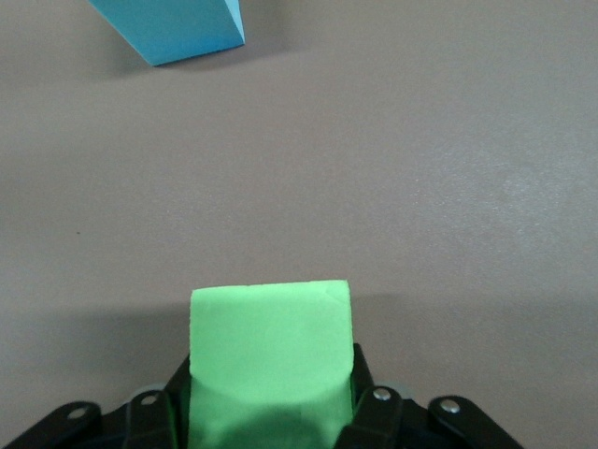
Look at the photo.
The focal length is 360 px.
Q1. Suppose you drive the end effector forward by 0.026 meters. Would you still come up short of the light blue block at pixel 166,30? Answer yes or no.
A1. yes

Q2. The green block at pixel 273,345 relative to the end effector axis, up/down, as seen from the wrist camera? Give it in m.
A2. Nudge it 0.022 meters up.

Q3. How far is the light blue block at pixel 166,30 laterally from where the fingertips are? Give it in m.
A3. 0.057 meters left or so.

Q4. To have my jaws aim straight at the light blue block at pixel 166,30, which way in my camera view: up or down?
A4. Go up.

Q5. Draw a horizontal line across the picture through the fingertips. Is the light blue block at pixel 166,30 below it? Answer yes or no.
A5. No.

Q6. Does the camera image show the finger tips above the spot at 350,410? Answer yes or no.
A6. Yes.

